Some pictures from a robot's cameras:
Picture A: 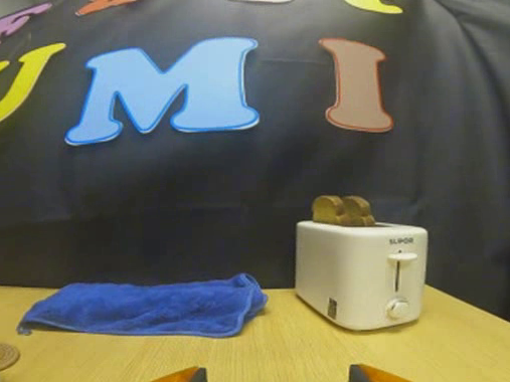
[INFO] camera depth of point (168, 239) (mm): 548
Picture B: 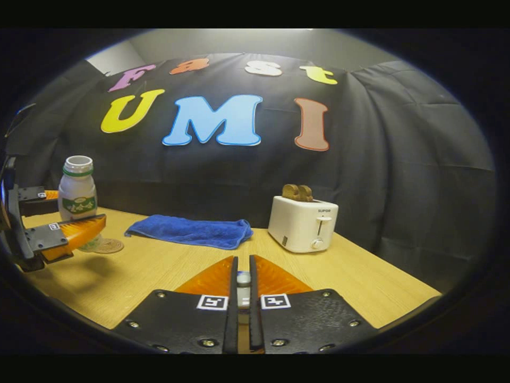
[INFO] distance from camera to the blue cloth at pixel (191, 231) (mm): 416
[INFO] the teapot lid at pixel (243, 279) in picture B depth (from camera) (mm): 101
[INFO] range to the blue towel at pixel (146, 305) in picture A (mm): 381
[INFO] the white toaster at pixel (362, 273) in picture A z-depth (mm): 352
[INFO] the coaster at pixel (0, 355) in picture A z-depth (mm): 241
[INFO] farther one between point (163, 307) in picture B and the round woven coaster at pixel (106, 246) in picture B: round woven coaster at pixel (106, 246) in picture B
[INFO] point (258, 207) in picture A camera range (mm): 568
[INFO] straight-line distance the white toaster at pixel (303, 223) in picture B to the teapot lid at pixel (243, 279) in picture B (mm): 300
